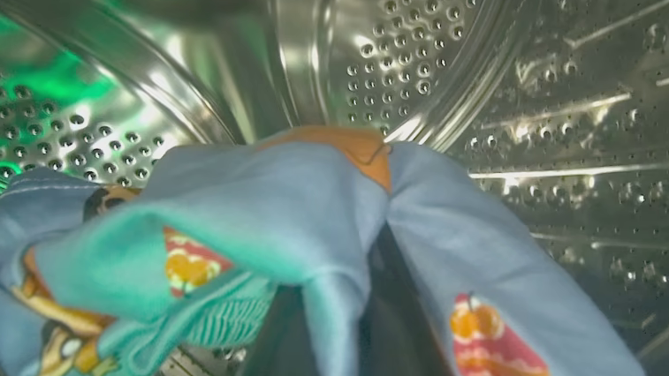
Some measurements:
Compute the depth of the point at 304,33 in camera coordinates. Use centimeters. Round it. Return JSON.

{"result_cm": 30}

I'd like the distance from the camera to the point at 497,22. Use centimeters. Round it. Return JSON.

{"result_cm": 32}

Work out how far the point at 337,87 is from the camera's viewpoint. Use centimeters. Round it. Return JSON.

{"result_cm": 34}

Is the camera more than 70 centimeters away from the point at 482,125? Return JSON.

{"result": false}

